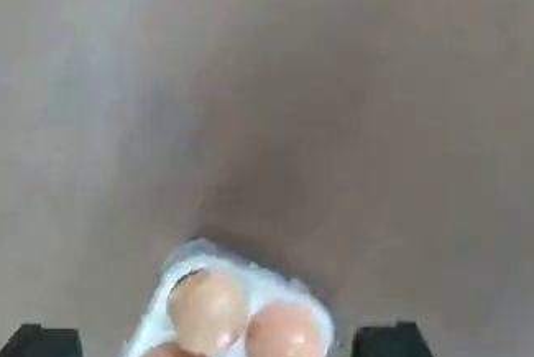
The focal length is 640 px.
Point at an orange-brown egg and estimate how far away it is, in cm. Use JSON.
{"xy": [285, 339], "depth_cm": 32.9}
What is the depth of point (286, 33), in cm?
35.4
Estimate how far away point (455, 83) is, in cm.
37.3
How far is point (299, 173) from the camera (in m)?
0.367
